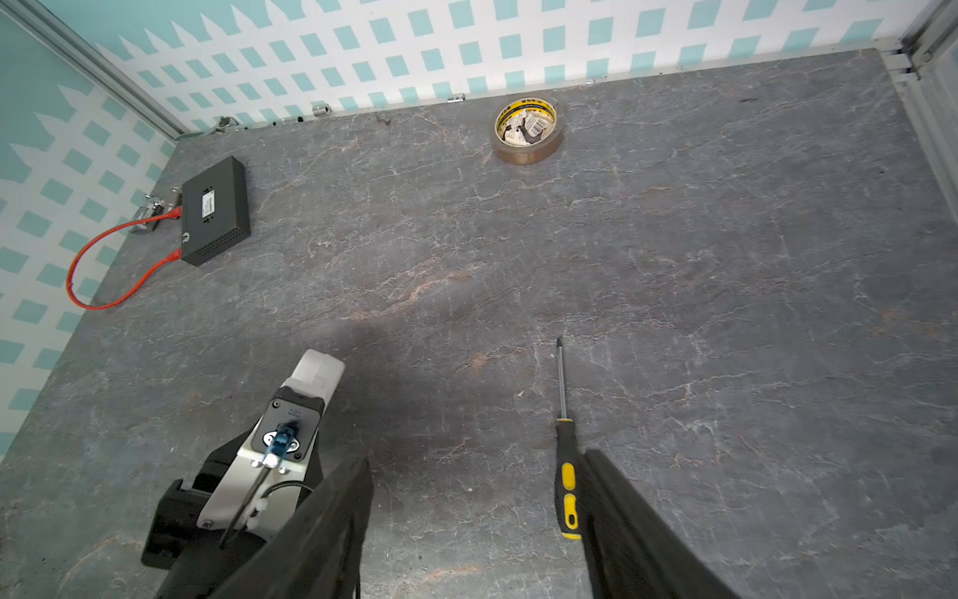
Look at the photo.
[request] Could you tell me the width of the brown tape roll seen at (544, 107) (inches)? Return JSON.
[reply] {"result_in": 3.8}
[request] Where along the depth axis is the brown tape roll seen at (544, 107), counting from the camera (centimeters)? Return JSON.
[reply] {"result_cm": 46.7}
